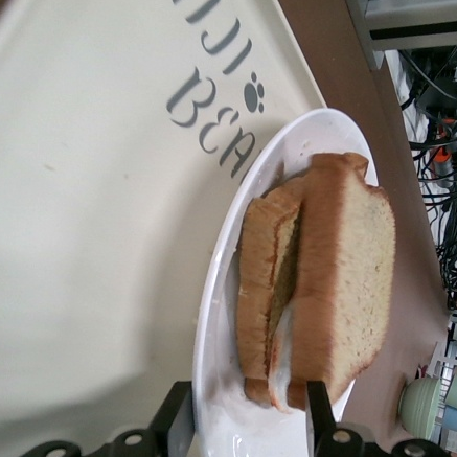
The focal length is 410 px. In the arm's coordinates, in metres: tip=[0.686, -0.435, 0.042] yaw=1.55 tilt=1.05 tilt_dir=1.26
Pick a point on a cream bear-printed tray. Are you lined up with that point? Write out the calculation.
Cream bear-printed tray: at (74, 202)
Where the gripper would land if lowered straight down: (173, 371)
Gap right in the picture ≈ -0.031 m
Gap up in the picture ≈ 0.084 m
Picture right, in the arm's axes = (cos(yaw), sin(yaw)) = (cos(1.55), sin(1.55)) = (0.021, 1.000)
Picture up, in the arm's axes = (-sin(yaw), cos(yaw)) = (-1.000, 0.021)
Move = gap right · picture right + gap up · picture up = -0.031 · (0.021, 1.000) + 0.084 · (-1.000, 0.021) = (-0.085, -0.029) m
Target = tip + move = (0.686, -0.435) + (-0.085, -0.029) = (0.601, -0.464) m
Length of the move = √((-0.085)² + (-0.029)²) = 0.090 m
Lined up (within 0.02 m)? 0.090 ≥ 0.02, so no
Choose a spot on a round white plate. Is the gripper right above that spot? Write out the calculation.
Round white plate: at (242, 444)
Where the gripper would land if lowered straight down: (173, 371)
Gap right in the picture ≈ 0.023 m
Gap up in the picture ≈ -0.056 m
Picture right, in the arm's axes = (cos(yaw), sin(yaw)) = (cos(1.55), sin(1.55)) = (0.021, 1.000)
Picture up, in the arm's axes = (-sin(yaw), cos(yaw)) = (-1.000, 0.021)
Move = gap right · picture right + gap up · picture up = 0.023 · (0.021, 1.000) + (-0.056) · (-1.000, 0.021) = (0.056, 0.022) m
Target = tip + move = (0.686, -0.435) + (0.056, 0.022) = (0.742, -0.413) m
Length of the move = √(0.056² + 0.022²) = 0.060 m
Lined up (within 0.02 m)? 0.060 ≥ 0.02, so no
